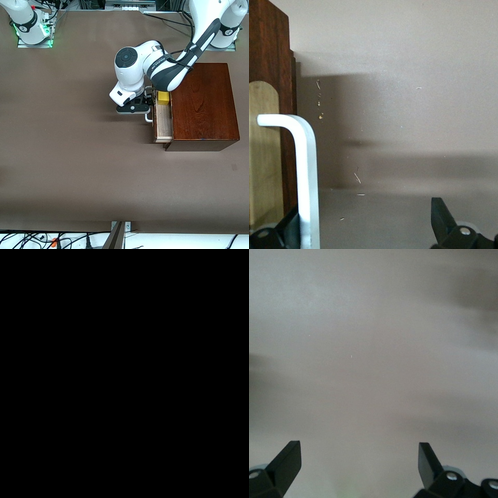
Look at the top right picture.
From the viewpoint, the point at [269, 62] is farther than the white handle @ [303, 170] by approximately 1.1 inches.
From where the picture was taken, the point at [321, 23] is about 11.1 inches away.
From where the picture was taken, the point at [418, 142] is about 10.4 inches away.
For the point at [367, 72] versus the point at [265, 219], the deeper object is the point at [367, 72].
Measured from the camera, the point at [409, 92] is 10.4 inches away.
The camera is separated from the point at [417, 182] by 10.6 inches.
